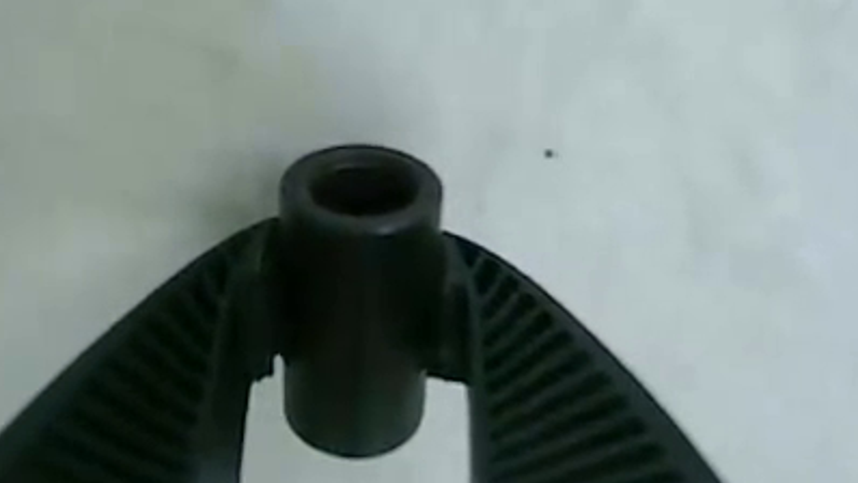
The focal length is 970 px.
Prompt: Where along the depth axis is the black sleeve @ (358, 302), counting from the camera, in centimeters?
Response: Its depth is about 11.9 centimeters.

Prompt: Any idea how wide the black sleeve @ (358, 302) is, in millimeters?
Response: 21 millimeters, roughly.

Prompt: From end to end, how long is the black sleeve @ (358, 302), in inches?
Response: My estimate is 1.7 inches.

